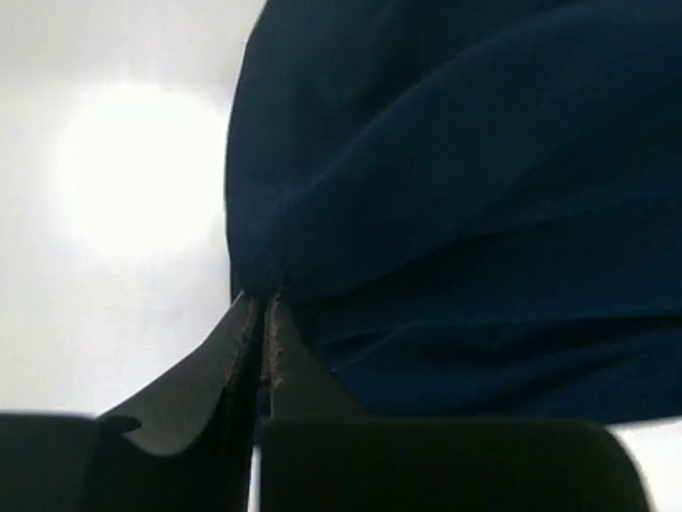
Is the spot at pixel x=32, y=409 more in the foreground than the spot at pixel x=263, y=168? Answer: No.
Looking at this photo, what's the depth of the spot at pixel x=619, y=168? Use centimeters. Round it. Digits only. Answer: 25
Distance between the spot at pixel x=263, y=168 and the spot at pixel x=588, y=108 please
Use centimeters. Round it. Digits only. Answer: 12
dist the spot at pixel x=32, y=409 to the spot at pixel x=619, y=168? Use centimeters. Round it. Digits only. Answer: 28
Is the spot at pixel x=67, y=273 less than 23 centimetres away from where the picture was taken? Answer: No.
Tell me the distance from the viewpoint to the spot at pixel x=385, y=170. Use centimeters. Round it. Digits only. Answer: 24
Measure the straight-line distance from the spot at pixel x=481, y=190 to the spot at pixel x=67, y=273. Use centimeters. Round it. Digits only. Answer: 19
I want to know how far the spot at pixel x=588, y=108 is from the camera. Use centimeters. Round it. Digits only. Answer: 24
